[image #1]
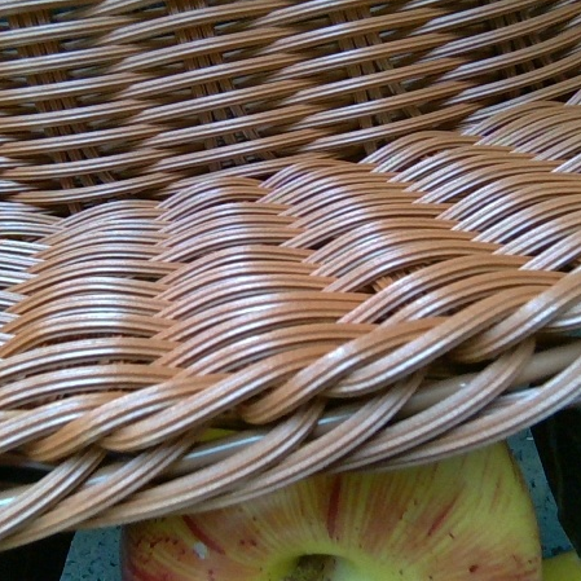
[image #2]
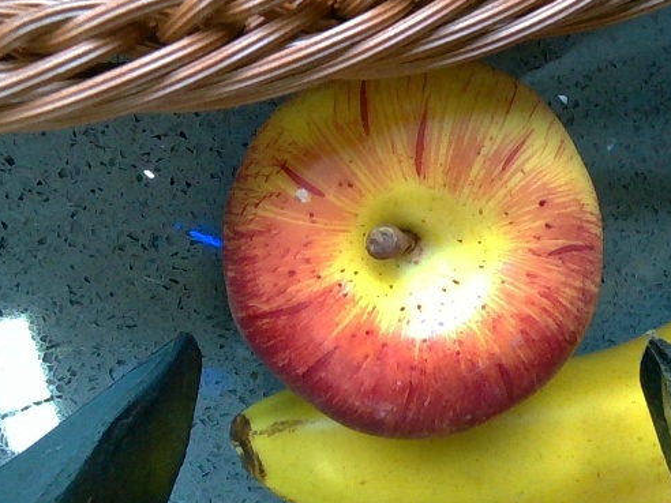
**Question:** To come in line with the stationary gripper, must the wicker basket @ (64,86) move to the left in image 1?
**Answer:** no

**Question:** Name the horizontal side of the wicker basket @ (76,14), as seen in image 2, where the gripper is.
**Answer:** right

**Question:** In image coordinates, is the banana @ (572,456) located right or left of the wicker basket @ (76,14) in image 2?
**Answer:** right

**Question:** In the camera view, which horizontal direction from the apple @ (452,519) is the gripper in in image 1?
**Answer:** left

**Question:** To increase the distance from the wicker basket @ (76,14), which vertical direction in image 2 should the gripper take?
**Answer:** down

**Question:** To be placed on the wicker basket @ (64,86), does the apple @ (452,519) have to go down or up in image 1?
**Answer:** up

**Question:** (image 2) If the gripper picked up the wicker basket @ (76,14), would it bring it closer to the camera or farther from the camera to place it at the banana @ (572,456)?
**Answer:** farther

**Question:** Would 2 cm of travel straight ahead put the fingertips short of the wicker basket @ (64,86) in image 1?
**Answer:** yes

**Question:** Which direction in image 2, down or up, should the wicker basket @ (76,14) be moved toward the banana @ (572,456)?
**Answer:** down

